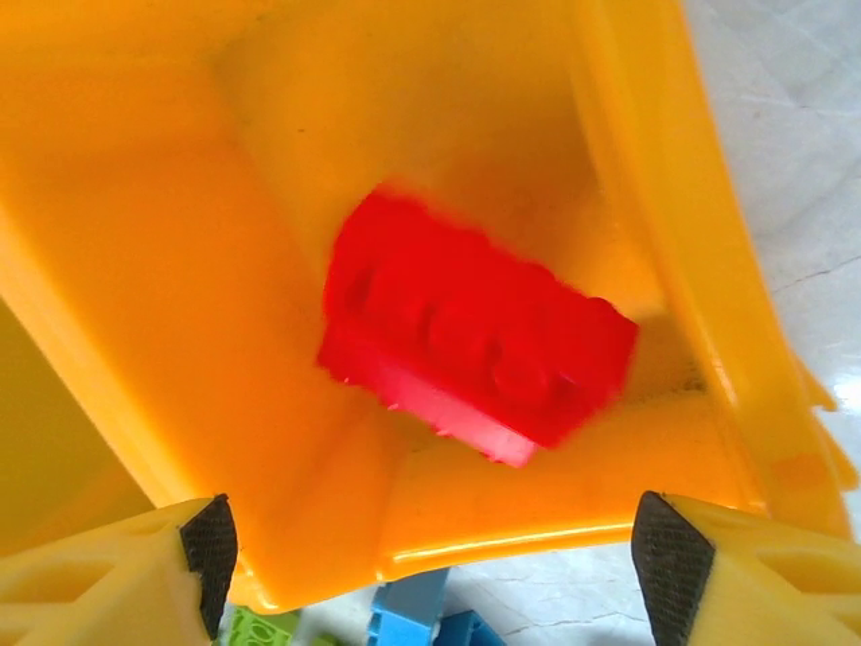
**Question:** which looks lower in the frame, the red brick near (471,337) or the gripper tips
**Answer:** The gripper tips

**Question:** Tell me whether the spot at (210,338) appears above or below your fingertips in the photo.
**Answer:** Above

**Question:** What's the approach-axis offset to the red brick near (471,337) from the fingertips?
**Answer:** Approximately 1.2 inches

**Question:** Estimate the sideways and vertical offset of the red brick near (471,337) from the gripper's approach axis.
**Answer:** Right by 0.3 inches, up by 0.8 inches

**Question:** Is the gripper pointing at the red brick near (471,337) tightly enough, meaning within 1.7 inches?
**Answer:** Yes

